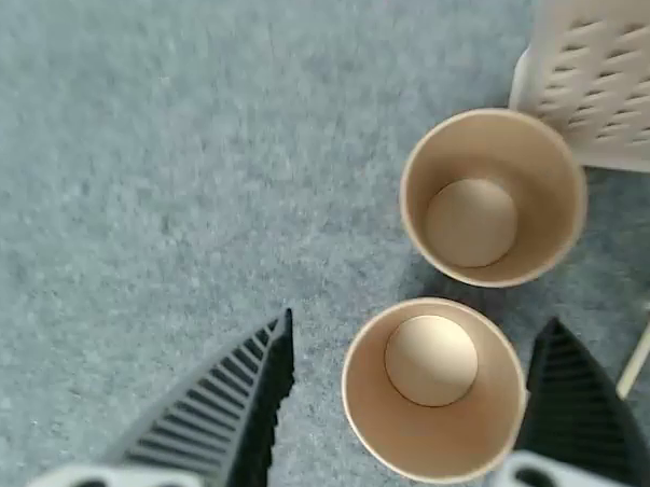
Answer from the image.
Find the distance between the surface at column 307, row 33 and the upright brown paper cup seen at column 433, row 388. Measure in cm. 22.6 centimeters
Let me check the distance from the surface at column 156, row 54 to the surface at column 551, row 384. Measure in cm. 31.8 centimeters
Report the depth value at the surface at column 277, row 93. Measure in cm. 30.7 centimeters
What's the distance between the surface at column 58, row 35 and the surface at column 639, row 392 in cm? 43.1 centimeters
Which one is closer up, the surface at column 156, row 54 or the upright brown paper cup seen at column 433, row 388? the upright brown paper cup seen at column 433, row 388
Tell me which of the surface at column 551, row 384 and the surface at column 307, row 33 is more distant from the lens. the surface at column 307, row 33
